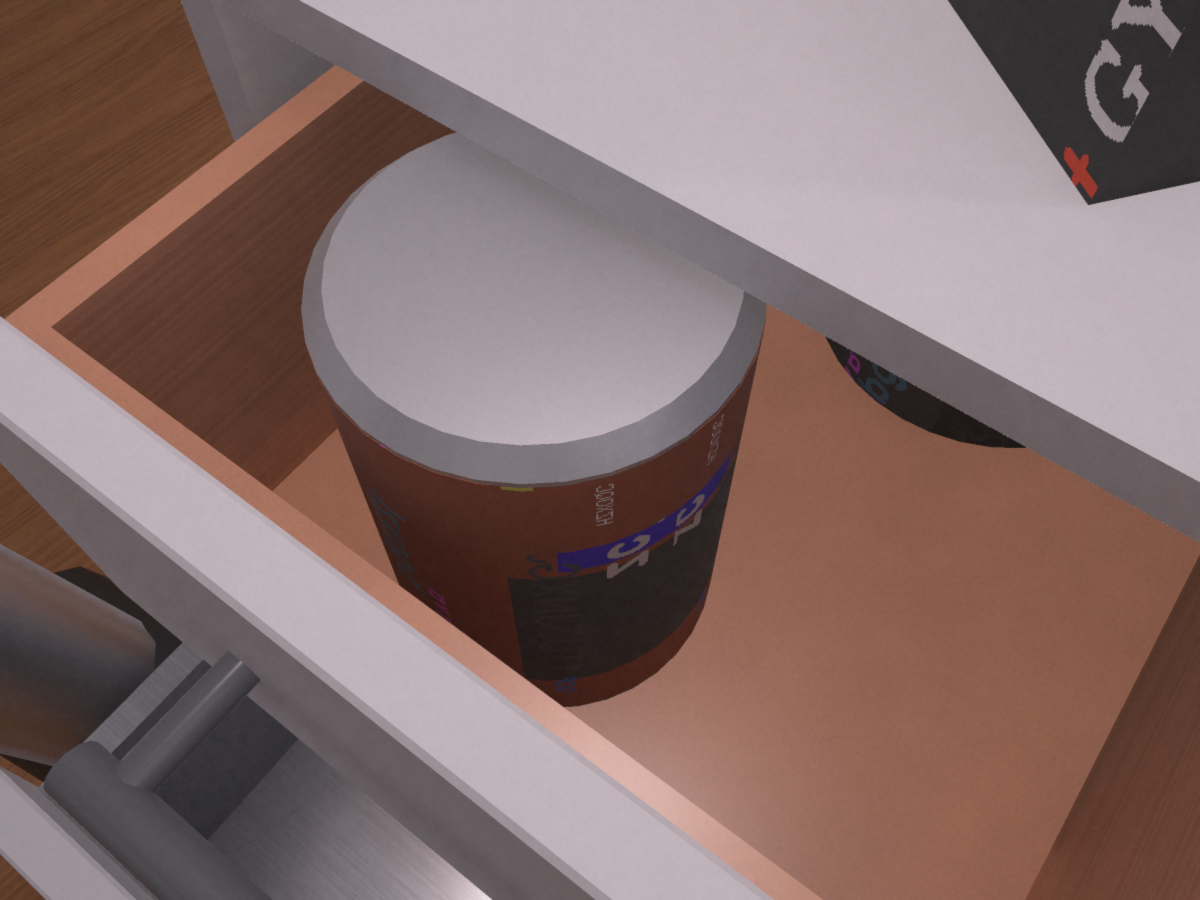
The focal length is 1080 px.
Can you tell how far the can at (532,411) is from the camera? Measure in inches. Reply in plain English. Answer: Seen from the camera, the can at (532,411) lies at a depth of 6.1 inches.
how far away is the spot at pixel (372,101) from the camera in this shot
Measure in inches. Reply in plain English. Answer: The estimated depth of the spot at pixel (372,101) from the camera is 8.9 inches.
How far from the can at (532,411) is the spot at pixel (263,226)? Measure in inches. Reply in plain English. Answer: A string stretched from the spot at pixel (263,226) to the can at (532,411) would measure 3.8 inches.
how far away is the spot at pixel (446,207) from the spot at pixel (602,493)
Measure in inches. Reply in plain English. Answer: Straight-line distance, the spot at pixel (602,493) to the spot at pixel (446,207): 2.2 inches.
